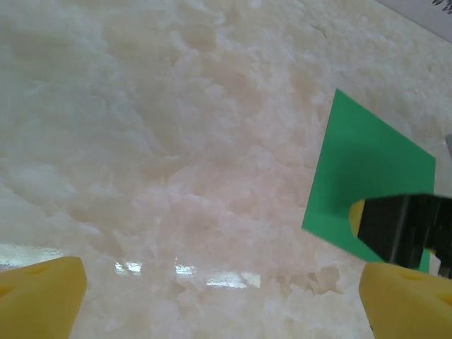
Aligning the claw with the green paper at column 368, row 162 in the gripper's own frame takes 7 inches right and 3 inches down.
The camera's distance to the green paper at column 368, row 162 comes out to 13 inches.
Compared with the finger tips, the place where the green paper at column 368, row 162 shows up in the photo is higher.
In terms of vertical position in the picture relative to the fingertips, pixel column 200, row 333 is further down.
